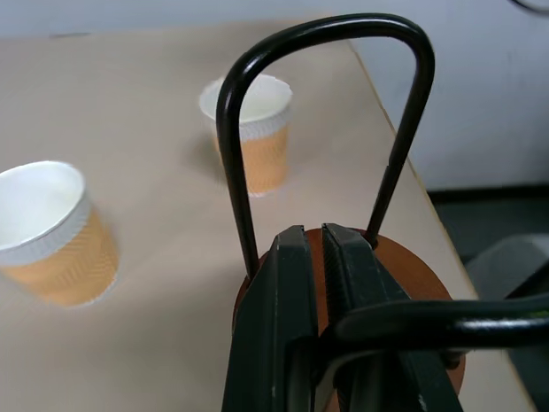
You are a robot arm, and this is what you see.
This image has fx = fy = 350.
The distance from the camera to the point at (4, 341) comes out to 23.6 cm.
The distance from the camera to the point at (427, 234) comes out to 27.2 cm.
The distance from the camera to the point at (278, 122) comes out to 26.2 cm.
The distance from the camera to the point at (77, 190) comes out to 22.3 cm.
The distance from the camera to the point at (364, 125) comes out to 36.7 cm.
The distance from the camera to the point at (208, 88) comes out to 28.4 cm.
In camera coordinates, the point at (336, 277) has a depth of 7.2 cm.
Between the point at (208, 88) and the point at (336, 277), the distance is 24.7 cm.
